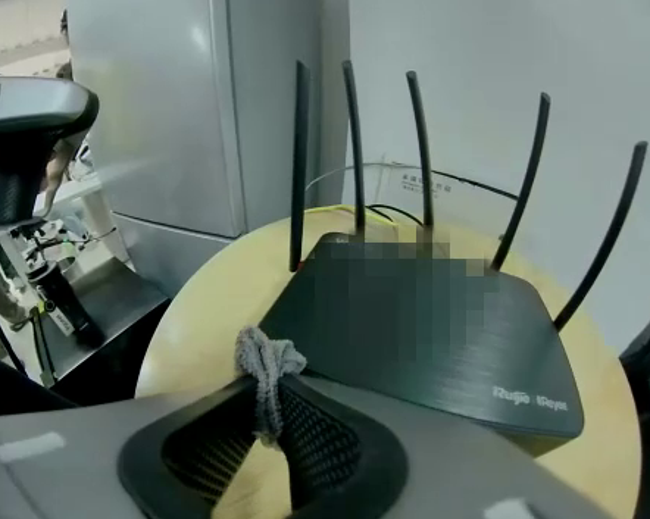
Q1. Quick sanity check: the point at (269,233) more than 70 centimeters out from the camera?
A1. no

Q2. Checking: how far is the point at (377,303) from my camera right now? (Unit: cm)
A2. Close to 16.2 centimeters.

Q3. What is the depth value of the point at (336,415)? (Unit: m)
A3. 0.067 meters, roughly.

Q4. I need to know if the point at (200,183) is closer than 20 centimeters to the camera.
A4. no

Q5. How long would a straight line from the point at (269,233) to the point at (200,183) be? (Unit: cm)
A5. About 15.0 centimeters, straight-line.

